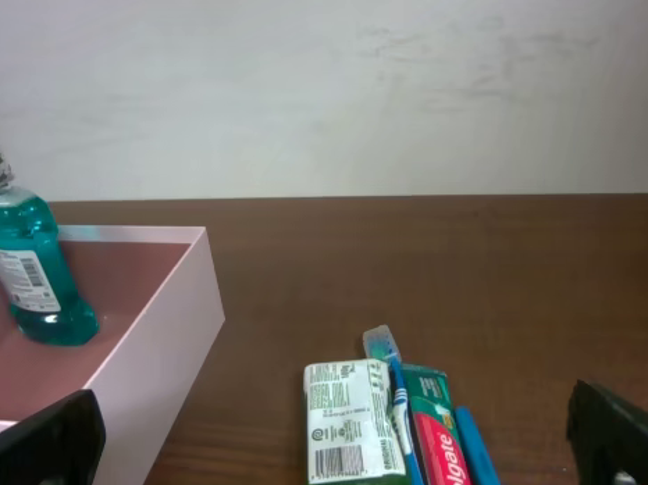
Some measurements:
Aligning the claw with the toothpaste box at [448, 477] in the gripper's frame takes 7 centimeters to the right and 14 centimeters down.
The lateral offset of the blue toothbrush at [380, 345] from the gripper fingertips is 5 centimeters to the right.
The distance from the fingertips to the teal bottle is 31 centimeters.
